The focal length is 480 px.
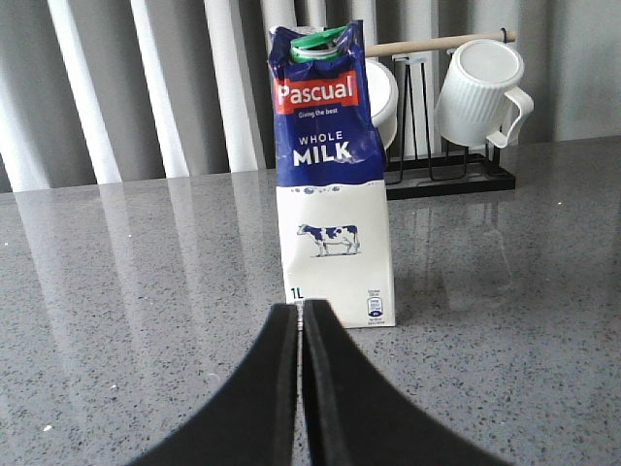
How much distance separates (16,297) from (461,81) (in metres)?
0.486

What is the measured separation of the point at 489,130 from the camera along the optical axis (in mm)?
560

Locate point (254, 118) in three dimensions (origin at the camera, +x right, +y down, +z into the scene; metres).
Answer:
(-0.088, -0.149, 0.756)

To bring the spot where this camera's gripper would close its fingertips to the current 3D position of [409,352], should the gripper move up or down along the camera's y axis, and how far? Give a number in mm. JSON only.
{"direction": "down", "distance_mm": 55}

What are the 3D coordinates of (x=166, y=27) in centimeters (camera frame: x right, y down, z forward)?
(-21.2, -27.3, 70.9)

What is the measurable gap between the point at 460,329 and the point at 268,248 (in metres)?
0.217

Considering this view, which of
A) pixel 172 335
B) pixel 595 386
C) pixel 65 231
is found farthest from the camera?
pixel 65 231

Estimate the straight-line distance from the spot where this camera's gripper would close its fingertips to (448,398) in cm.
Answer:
17.9

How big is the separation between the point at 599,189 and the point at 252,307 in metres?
0.421

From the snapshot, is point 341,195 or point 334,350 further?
point 341,195

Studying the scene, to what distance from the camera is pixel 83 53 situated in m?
0.708

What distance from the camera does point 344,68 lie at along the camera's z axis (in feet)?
0.916

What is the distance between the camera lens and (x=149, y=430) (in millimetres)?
264

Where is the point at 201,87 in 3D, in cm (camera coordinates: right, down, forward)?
(-17.3, -19.9, 76.2)

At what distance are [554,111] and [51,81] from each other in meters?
0.801

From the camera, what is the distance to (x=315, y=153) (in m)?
0.286

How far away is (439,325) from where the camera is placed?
329 mm

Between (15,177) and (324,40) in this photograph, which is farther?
(15,177)

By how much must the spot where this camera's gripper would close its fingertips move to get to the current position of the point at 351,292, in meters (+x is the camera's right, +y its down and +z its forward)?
(0.028, 0.020, 0.204)

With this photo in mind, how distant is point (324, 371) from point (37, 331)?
368 millimetres

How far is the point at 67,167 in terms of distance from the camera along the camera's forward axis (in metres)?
0.804

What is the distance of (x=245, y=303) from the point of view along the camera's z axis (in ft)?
1.252

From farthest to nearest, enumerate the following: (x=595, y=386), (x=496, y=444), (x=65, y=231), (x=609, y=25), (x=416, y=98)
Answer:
(x=609, y=25), (x=416, y=98), (x=65, y=231), (x=595, y=386), (x=496, y=444)

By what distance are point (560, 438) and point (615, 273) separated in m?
0.191

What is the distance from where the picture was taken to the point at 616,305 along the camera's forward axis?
0.333 metres

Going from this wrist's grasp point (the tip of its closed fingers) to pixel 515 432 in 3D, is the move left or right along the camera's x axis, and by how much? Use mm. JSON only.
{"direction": "right", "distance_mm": 101}

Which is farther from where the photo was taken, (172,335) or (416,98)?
(416,98)
